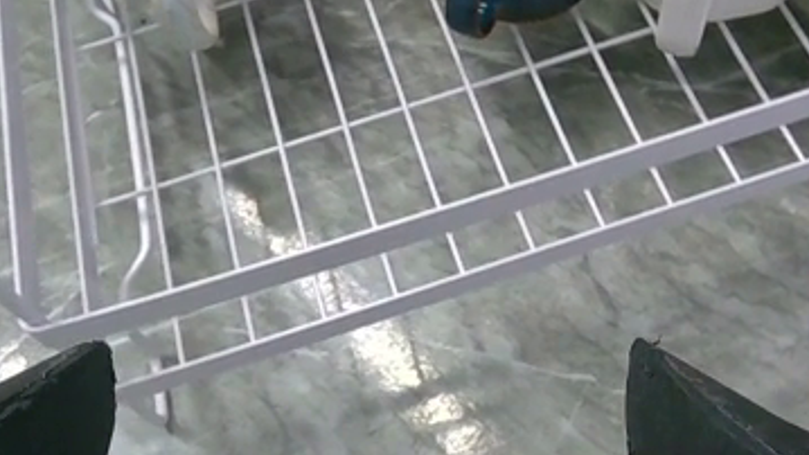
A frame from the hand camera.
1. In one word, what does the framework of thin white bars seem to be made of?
Metal
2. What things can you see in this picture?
A white wire rack stands on a green-grey marbled surface, with a dark blue object and some white objects partly visible at the top and two dark gripper fingers at the bottom.
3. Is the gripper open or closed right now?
Wide open
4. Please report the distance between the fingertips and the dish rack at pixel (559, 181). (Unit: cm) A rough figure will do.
13
